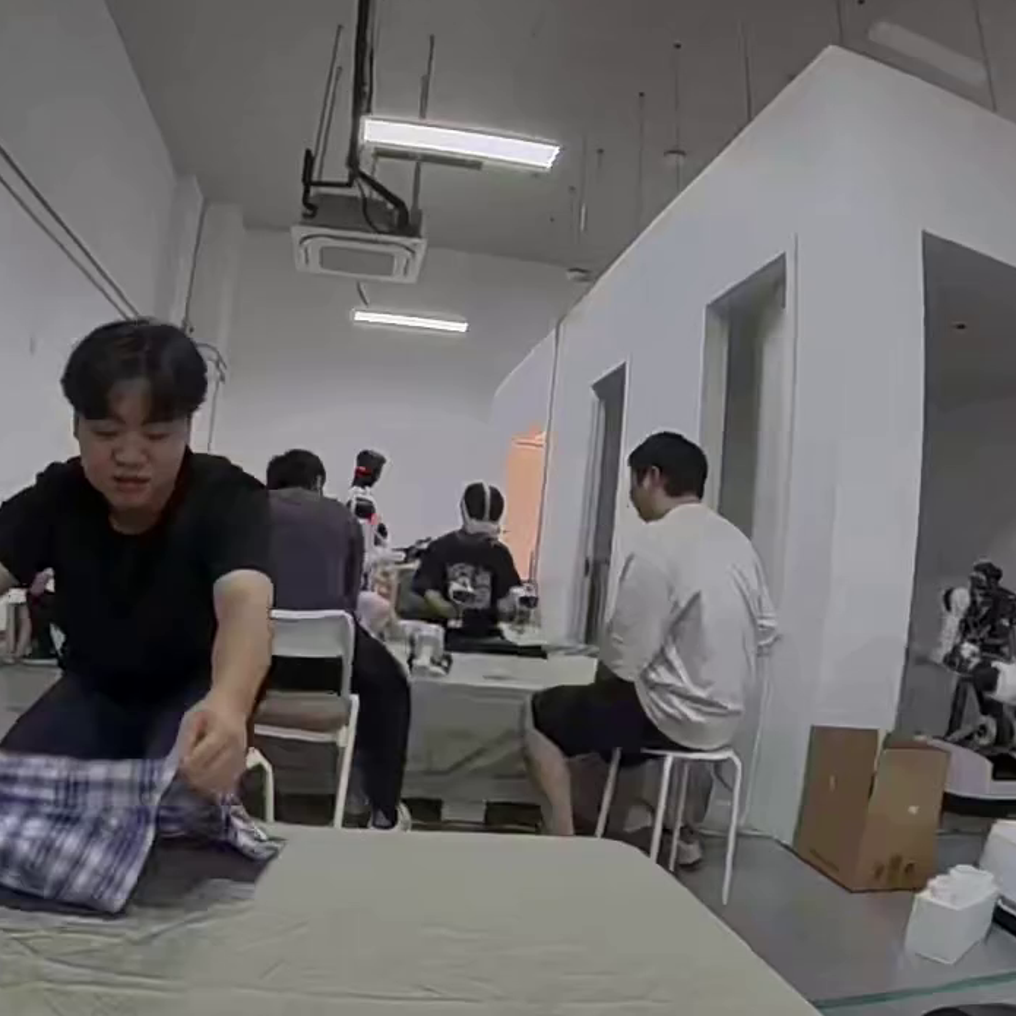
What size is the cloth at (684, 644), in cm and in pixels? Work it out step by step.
True size: about 56.8 cm
Opposite edges: (656, 723), (729, 521)
Apparent size = sqrt((729 - 656)^2 + (723 - 521)^2) = 215 px
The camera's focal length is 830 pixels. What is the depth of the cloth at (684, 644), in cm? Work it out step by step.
Distance = focal length * true size / apparent size = 830 * 56.8 / 215 = 219.3 cm
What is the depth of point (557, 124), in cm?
711.2
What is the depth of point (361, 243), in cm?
605.7
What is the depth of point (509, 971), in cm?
74.6
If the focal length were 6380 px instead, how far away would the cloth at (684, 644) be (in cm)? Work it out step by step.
Distance = focal length * true size / apparent size = 6380 * 56.8 / 215 = 1685.5 cm
